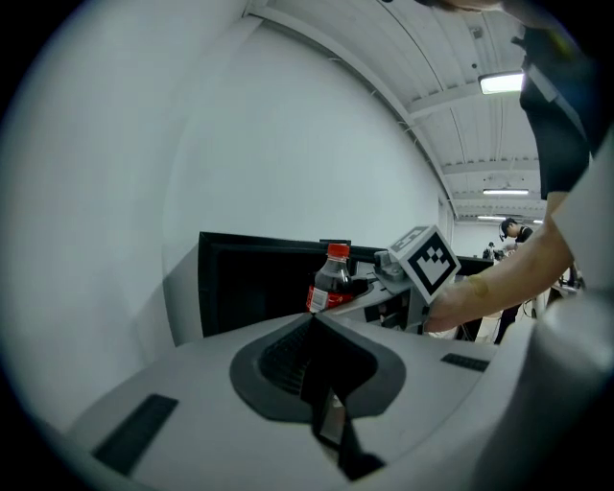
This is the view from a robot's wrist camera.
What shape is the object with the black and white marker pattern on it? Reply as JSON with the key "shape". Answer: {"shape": "cube"}
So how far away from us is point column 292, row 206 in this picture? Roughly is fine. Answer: 75 cm.
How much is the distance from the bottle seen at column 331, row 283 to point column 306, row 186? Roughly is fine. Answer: 72 cm.
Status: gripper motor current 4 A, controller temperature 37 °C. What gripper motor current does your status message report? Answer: 4 A
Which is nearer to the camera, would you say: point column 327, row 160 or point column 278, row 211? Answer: Point column 278, row 211.
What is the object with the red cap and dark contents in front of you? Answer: A bottle of cola
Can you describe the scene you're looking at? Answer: I'm seeing a white-walled room with a pale ceiling and bright lights through a wide-angle lens, with my gripper in the foreground. Beyond it are a drink, a dark panel and a device carrying a patterned marker. A person's arm reaches in from the right, and other people are visible in the background.
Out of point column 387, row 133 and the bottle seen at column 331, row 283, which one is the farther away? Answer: Point column 387, row 133.
